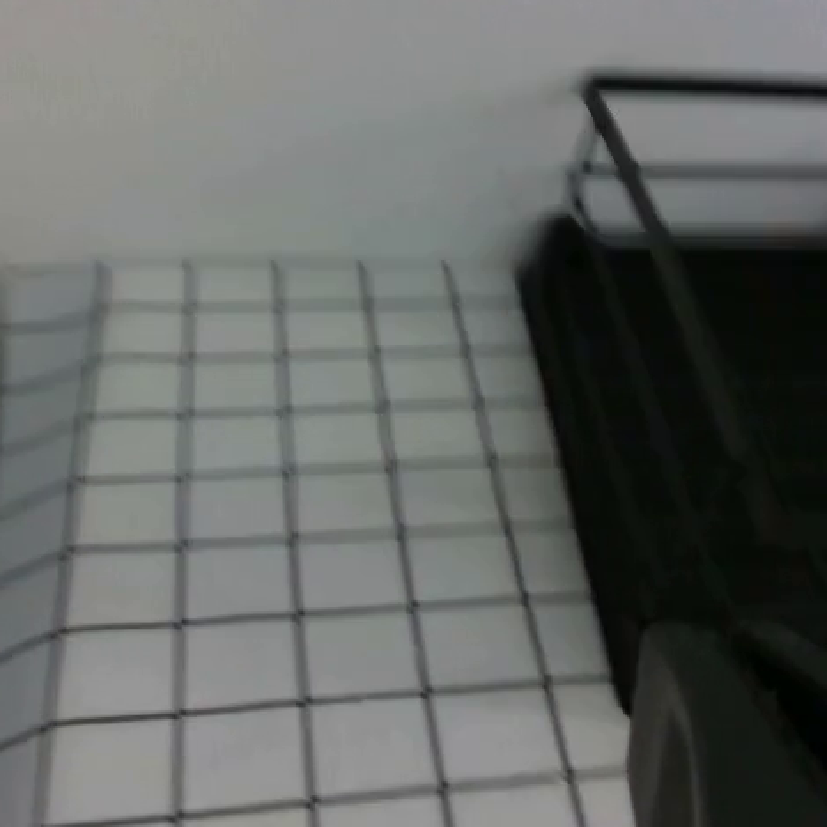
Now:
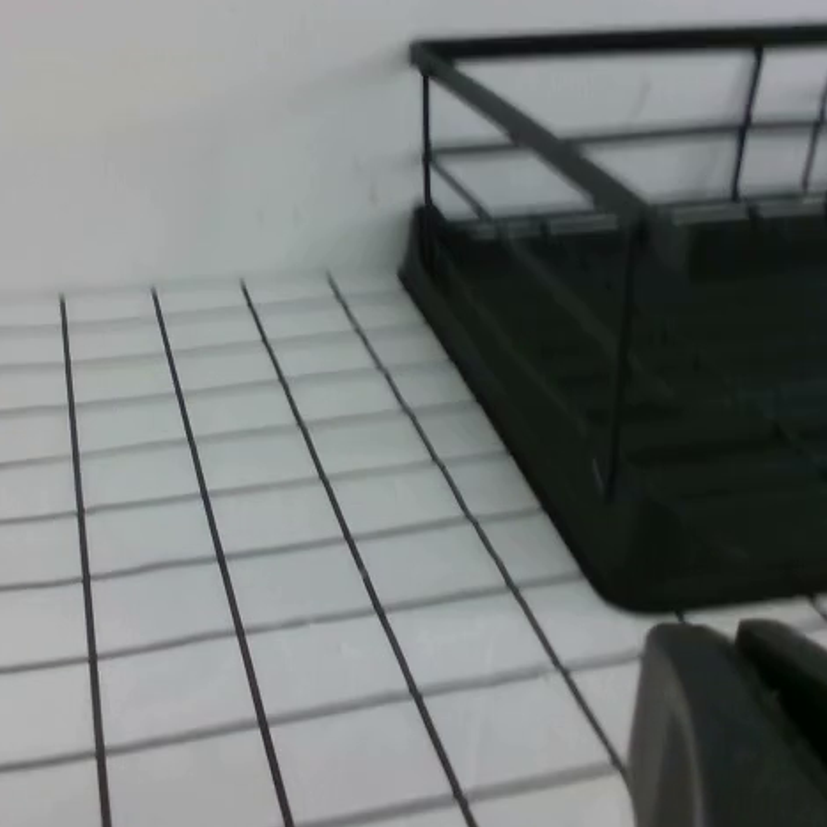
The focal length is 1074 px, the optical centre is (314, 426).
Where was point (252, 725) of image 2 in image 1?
[302, 803]
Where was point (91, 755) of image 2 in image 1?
[168, 818]
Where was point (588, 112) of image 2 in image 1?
[740, 143]
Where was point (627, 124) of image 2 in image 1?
[780, 157]
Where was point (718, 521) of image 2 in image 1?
hidden
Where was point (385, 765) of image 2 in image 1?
out of view
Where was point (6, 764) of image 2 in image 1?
[99, 812]
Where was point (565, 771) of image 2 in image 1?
out of view
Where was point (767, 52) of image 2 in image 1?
out of view
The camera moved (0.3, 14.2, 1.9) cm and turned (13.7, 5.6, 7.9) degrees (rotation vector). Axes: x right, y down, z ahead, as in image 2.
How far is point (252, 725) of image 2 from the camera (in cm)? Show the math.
Same point in image 1: (302, 803)
Lens distortion: small
With the camera's turn undone = (302, 803) rotated by (-13.7, -5.6, -7.9) degrees = (266, 1132)
Shift in y = 1132 - 725 = 407 px
Pixels from centre = 1132 - 426 = 706 px
Depth = (focal length * move down - pixels from centre * move ahead) / shift = (1074 * 14.2 - 706 * 1.9) / 407 = (15250.8 - 1341.4) / 407 = 13909.4 / 407 = 34.2 cm
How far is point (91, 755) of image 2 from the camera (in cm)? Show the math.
Same point in image 1: (168, 818)
Lens distortion: small
With the camera's turn undone = (168, 818) rotated by (-13.7, -5.6, -7.9) degrees = (116, 1181)
Shift in y = 1181 - 755 = 426 px
Pixels from centre = 1181 - 426 = 755 px
Depth = (focal length * move down - pixels from centre * move ahead) / shift = (1074 * 14.2 - 755 * 1.9) / 426 = (15250.8 - 1434.5) / 426 = 13816.3 / 426 = 32.4 cm
